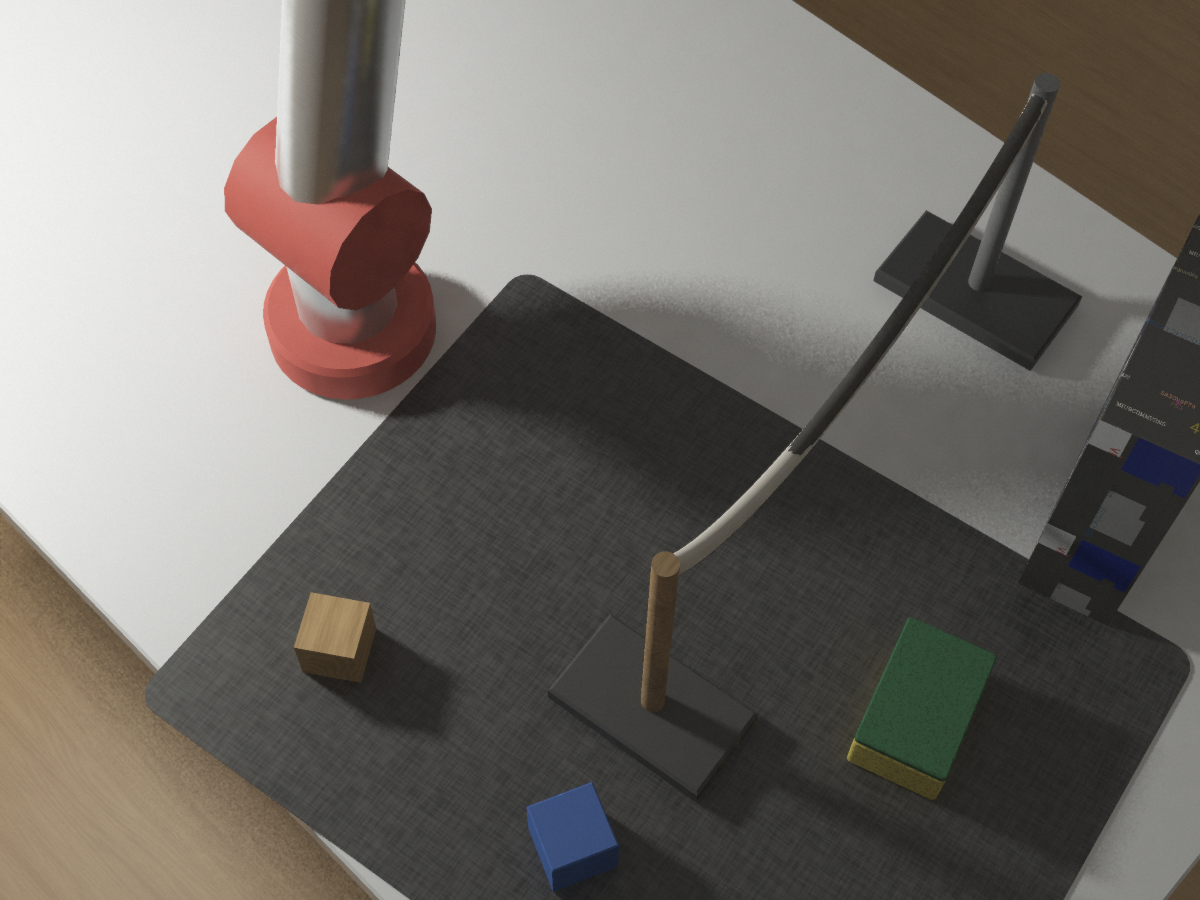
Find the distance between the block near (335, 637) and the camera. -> 100.5 centimeters
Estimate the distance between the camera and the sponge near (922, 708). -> 98.3 centimeters
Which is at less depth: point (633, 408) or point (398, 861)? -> Point (398, 861)
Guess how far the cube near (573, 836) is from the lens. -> 94.0 centimeters
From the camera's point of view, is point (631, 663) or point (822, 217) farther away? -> Point (822, 217)
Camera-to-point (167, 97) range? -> 127.3 centimeters
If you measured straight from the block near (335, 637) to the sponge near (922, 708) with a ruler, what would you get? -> 35.1 centimeters
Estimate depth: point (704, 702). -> 100.9 centimeters
